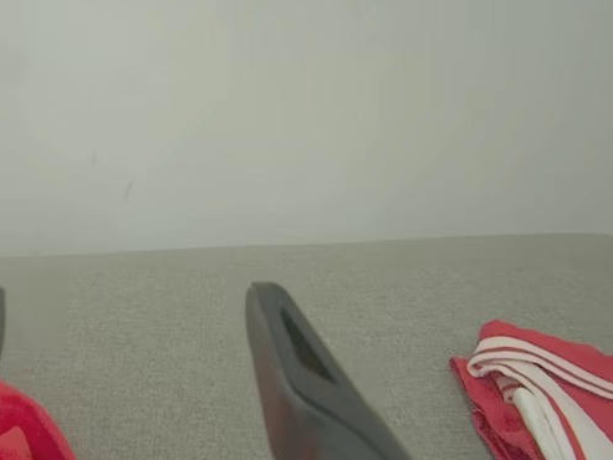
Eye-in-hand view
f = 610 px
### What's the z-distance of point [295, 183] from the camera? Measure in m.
0.640 m.

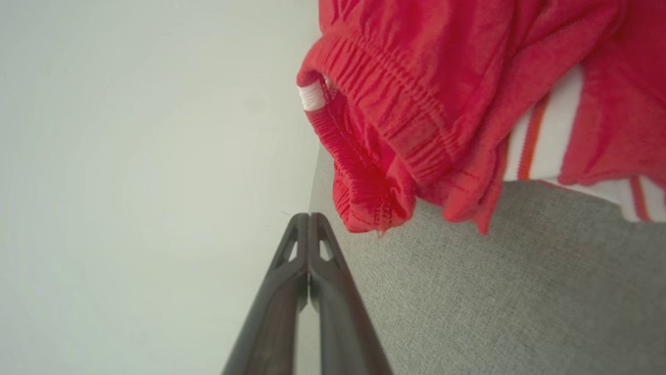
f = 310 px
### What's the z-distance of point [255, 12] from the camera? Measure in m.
0.455 m.

